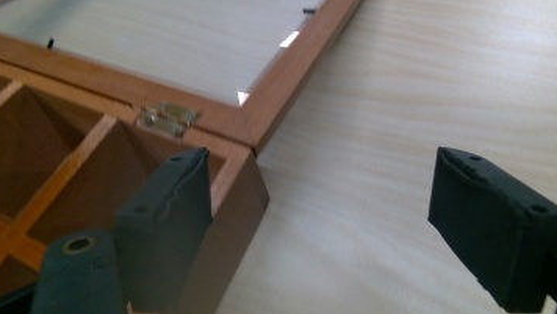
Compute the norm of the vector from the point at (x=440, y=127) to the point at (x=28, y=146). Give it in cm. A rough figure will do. 22
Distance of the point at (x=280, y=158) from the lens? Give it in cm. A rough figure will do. 19
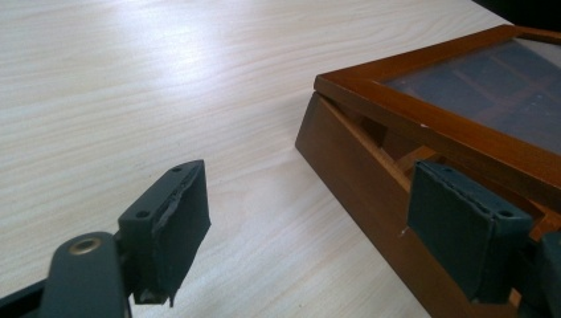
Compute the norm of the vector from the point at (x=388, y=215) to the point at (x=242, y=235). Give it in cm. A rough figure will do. 8
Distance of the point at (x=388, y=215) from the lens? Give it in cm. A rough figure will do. 16
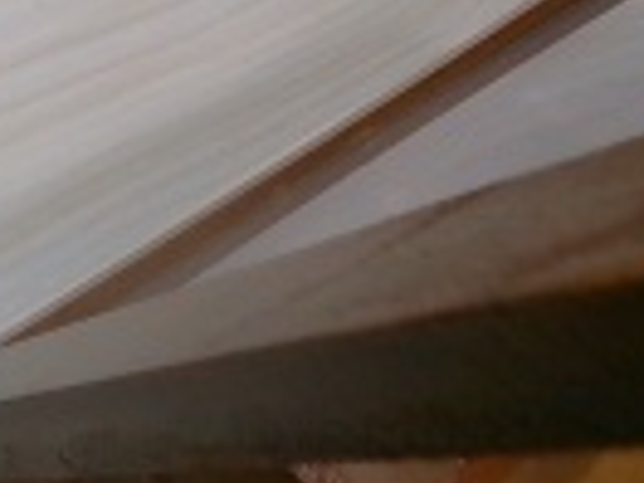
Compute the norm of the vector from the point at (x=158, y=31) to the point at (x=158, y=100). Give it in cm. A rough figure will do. 3
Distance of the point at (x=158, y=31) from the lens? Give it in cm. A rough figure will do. 34
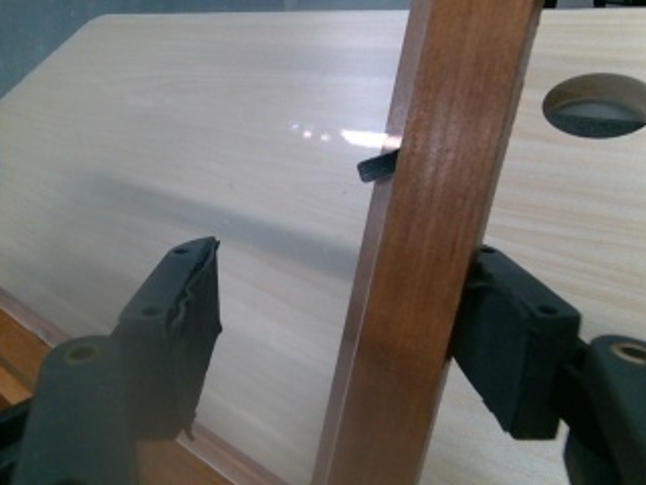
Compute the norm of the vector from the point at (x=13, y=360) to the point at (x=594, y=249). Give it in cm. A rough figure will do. 25
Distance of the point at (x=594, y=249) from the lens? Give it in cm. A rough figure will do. 19
